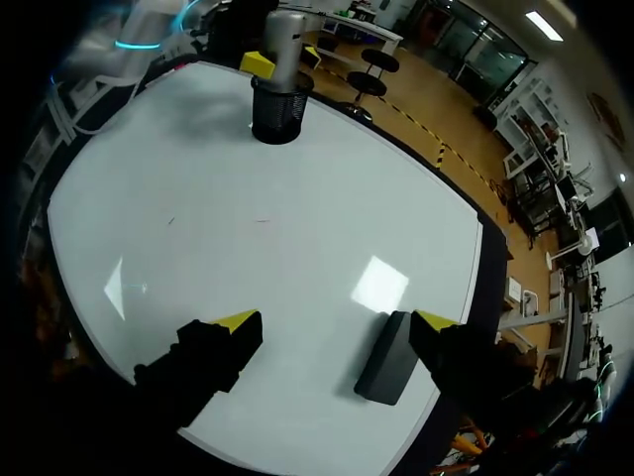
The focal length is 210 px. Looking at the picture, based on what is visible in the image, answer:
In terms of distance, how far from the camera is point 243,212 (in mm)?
243

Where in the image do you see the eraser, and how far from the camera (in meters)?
(387, 354), 0.190 meters

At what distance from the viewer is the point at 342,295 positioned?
24.1 centimetres

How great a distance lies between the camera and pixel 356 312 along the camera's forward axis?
237 millimetres

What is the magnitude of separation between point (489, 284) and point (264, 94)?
50.3cm

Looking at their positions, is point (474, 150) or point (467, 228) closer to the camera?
point (467, 228)

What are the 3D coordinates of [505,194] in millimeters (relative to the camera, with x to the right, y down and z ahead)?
(2311, -575, 2014)

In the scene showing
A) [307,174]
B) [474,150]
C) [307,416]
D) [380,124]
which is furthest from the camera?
[474,150]

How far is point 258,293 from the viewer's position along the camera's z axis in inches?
8.50

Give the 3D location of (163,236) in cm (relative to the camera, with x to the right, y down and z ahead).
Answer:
(-21.3, -0.2, 20.2)

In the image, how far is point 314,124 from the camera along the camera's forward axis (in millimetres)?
331

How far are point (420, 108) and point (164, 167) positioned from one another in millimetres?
2732

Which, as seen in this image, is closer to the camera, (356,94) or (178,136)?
(178,136)

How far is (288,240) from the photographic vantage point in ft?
0.81

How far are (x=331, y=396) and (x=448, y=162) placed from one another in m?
2.17

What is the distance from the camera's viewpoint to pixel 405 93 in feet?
6.98

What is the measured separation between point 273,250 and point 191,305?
0.12 m

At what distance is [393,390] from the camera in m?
0.18
